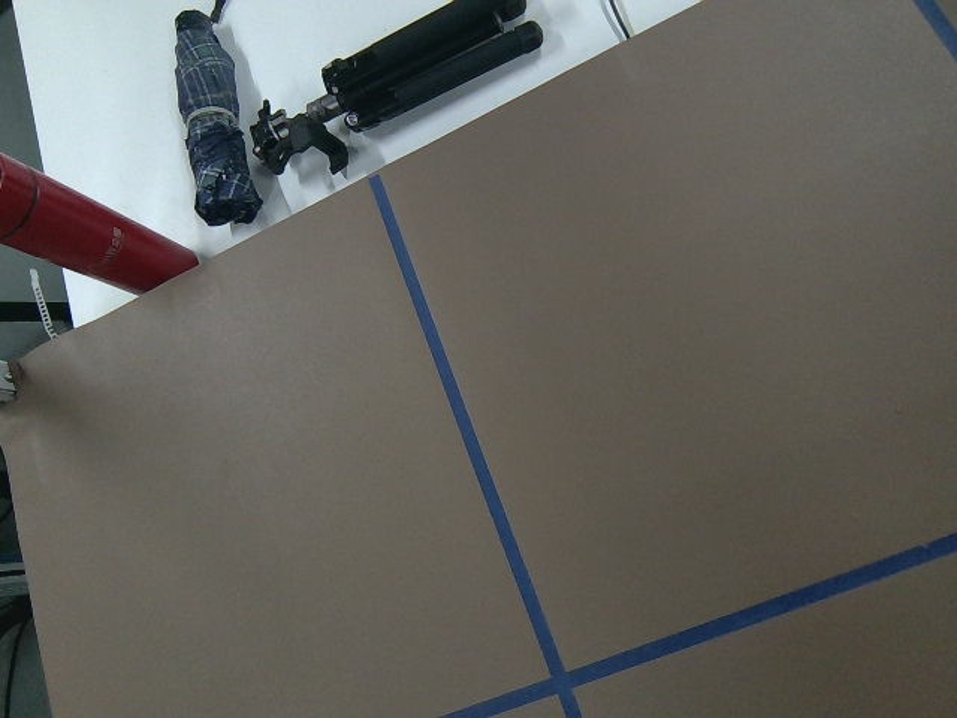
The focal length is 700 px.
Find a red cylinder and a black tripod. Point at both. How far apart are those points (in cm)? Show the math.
Red cylinder: pixel (51, 223), depth ≈ 54.7 cm
Black tripod: pixel (456, 44), depth ≈ 63.6 cm
Difference in the image plane ≈ 36.5 cm
Depth difference = 63.6 - 54.7 = 8.9 cm
Distance = √(difference in the image plane² + depth difference²) = √(36.5² + 8.9²) = 37.6 cm
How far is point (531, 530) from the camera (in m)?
0.475
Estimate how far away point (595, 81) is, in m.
0.523
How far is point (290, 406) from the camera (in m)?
0.545
